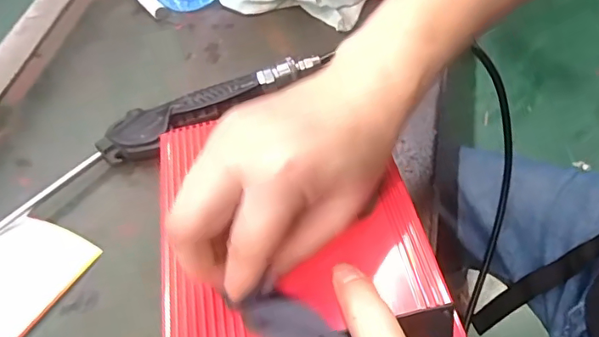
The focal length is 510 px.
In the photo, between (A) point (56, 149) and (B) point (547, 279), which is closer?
(A) point (56, 149)

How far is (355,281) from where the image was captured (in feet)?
0.795

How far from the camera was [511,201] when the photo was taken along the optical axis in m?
0.551

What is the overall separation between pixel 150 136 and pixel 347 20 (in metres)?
0.213

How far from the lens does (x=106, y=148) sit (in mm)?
417

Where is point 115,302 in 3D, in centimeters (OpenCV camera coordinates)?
(-12.2, 9.0, 35.2)

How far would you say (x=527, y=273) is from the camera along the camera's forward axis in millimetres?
522

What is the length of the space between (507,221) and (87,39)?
478 mm

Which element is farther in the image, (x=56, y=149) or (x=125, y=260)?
(x=56, y=149)

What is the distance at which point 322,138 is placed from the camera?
0.720 feet

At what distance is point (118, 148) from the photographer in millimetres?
416

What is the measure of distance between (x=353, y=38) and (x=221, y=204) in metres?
0.124

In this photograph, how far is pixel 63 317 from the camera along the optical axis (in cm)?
35.1

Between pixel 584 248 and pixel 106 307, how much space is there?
415 millimetres

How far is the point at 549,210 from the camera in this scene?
527mm

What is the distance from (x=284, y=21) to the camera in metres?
0.513

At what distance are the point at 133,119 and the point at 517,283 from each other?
41.6 centimetres

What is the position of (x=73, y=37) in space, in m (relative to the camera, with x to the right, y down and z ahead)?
(-0.221, -0.128, 0.537)

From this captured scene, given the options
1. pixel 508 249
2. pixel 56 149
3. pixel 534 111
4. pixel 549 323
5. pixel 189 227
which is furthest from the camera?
pixel 534 111

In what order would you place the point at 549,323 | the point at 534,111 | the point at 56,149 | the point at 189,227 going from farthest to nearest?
the point at 534,111 → the point at 549,323 → the point at 56,149 → the point at 189,227

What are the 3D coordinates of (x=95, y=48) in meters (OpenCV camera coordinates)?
(-0.195, -0.115, 0.523)

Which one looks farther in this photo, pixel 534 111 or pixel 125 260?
pixel 534 111
